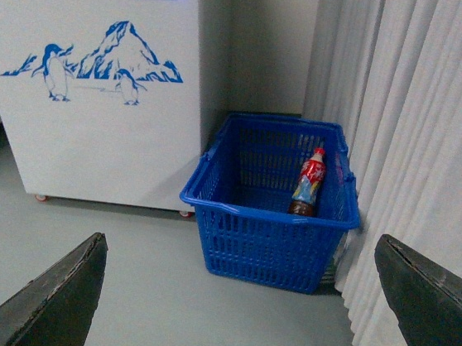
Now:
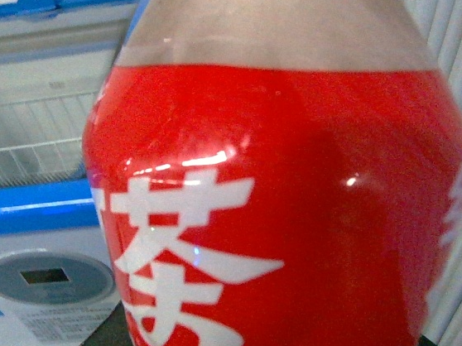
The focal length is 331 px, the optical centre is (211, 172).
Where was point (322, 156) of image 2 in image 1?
out of view
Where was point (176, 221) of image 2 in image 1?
out of view
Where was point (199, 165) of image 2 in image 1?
out of view
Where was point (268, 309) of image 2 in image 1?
out of view
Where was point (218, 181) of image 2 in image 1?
out of view
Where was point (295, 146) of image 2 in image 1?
out of view
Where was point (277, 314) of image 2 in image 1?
out of view
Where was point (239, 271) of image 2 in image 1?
out of view
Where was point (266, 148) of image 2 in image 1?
out of view
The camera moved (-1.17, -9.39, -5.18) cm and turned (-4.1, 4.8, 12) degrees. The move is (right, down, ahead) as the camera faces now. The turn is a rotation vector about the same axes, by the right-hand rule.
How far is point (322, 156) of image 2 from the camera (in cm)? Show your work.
Match in image 1: out of view, so can't triangulate
Estimated depth ≈ 7.7 cm
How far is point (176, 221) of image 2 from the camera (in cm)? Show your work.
Match in image 1: out of view, so can't triangulate
Estimated depth ≈ 7.7 cm
